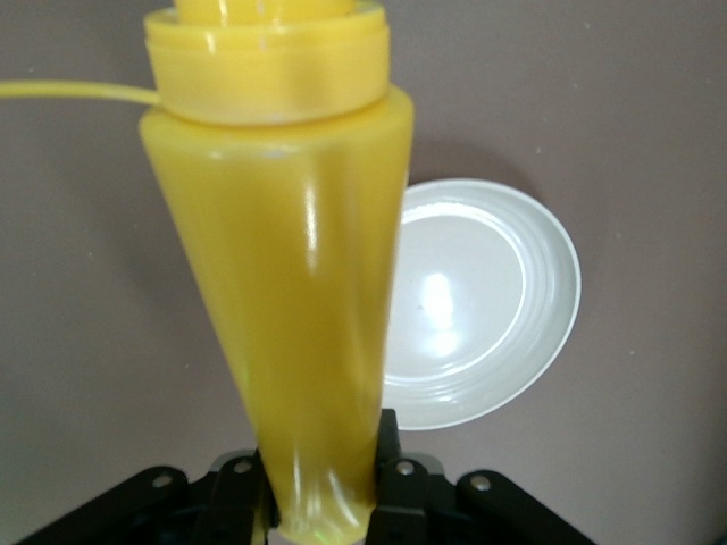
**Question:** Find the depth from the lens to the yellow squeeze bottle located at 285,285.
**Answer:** 8.1 cm.

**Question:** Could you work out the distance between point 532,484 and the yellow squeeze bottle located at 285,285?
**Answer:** 45.3 cm.

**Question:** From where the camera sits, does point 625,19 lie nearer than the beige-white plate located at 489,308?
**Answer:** Yep.

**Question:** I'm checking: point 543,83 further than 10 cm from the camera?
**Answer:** Yep.

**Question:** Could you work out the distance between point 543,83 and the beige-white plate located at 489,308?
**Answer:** 15.5 cm.

